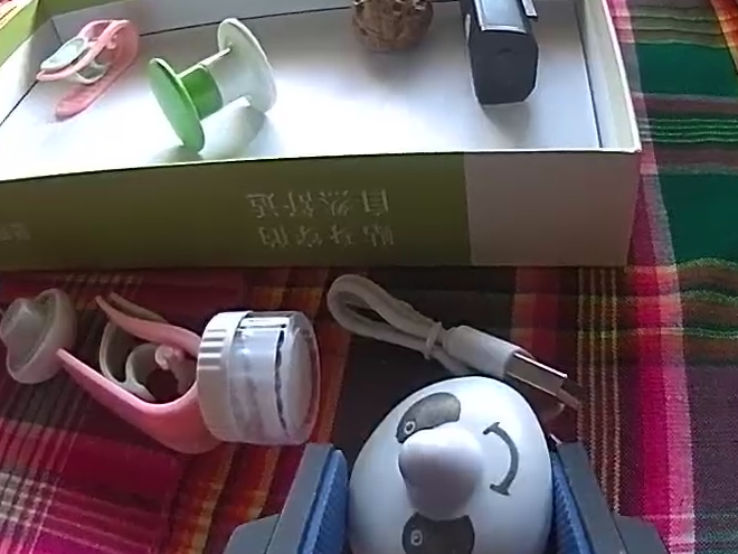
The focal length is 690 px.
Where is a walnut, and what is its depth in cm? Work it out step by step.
Location: (395, 12)
Edge pixels: (352, 10), (432, 10)
Apparent span = 432 - 352 = 80 px
Actual span ≈ 2.7 cm
Depth = focal length * actual span / apparent span = 690 * 2.7 / 80 = 23.3 cm
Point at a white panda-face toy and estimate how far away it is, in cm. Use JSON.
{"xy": [451, 487], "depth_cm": 10.6}
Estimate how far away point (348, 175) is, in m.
0.14
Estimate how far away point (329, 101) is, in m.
0.22
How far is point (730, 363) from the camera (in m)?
0.14
